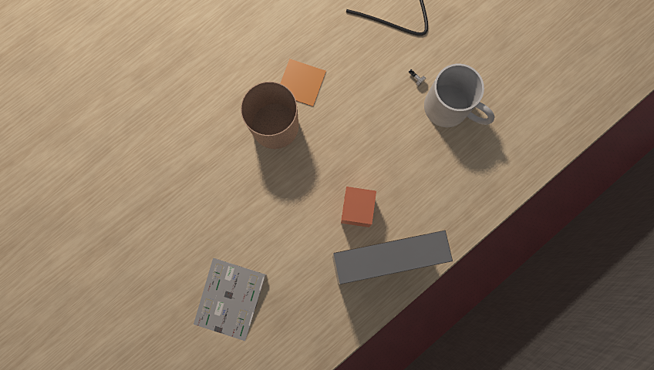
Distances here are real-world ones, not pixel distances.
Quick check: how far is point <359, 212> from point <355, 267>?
Approximately 15.5 cm.
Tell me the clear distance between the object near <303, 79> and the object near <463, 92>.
Approximately 17.3 cm.
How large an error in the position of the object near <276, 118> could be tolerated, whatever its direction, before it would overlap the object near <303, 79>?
Approximately 1.3 cm.
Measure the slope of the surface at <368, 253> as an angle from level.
Approximately 0 degrees.
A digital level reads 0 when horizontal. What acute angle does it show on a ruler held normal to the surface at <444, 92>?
Approximately 90 degrees.
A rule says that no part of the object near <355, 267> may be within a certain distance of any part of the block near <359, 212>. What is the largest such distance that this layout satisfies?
Approximately 3.5 cm.
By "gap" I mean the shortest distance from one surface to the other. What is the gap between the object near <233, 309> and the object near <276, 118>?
Approximately 19.7 cm.
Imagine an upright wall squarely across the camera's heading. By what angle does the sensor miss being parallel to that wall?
Approximately 81 degrees.
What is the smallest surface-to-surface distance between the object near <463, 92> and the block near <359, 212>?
Approximately 16.0 cm.
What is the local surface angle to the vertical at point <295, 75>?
Approximately 90 degrees.
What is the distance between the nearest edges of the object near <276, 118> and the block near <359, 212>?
Approximately 12.0 cm.
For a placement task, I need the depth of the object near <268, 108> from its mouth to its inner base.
Approximately 9.6 cm.
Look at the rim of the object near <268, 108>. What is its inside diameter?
Approximately 8.2 cm.
